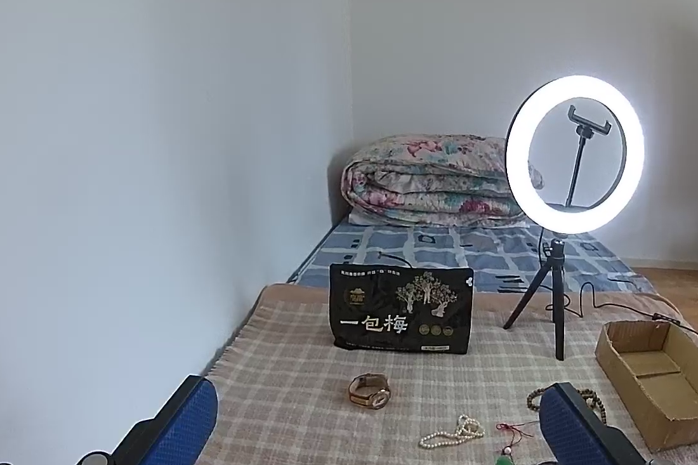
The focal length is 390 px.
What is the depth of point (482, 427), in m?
0.476
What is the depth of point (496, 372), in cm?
59.0
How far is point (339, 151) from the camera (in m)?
1.555
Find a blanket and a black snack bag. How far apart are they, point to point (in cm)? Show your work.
Blanket: pixel (412, 178), depth ≈ 138.5 cm
Black snack bag: pixel (381, 307), depth ≈ 64.6 cm
Offset across the image ≈ 41.4 cm
Depth offset = 138.5 - 64.6 = 73.9 cm
Straight-line distance = √(offset across the image² + depth offset²) = √(41.4² + 73.9²) = 84.7 cm
